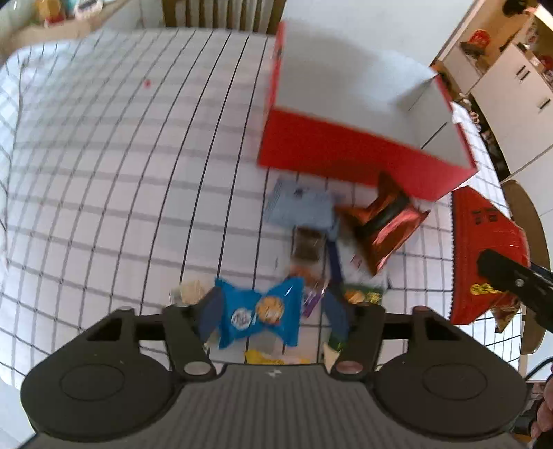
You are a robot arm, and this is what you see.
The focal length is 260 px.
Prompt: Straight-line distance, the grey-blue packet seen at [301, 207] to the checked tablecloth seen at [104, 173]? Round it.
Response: 25 centimeters

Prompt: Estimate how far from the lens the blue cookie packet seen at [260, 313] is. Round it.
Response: 24 centimeters

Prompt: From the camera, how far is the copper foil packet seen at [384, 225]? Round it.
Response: 26 centimeters

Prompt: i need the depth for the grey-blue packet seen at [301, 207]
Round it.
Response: 29 centimeters

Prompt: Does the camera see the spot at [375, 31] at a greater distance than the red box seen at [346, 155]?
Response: yes

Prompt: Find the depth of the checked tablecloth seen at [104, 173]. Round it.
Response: 28 centimeters

